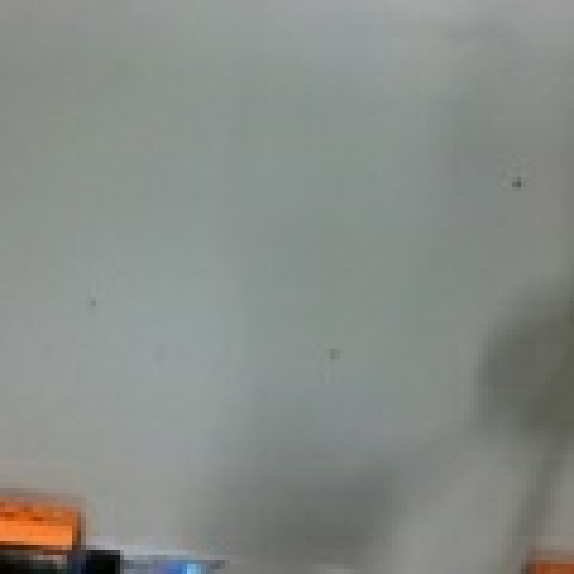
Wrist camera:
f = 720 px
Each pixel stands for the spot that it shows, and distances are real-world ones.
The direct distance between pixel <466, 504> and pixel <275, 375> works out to 0.14 metres.
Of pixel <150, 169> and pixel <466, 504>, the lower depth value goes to pixel <150, 169>.
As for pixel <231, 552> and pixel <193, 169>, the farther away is pixel <231, 552>.
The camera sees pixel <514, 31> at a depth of 0.31 metres.
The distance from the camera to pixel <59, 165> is 0.33 metres.
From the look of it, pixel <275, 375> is 0.38 metres from the camera.
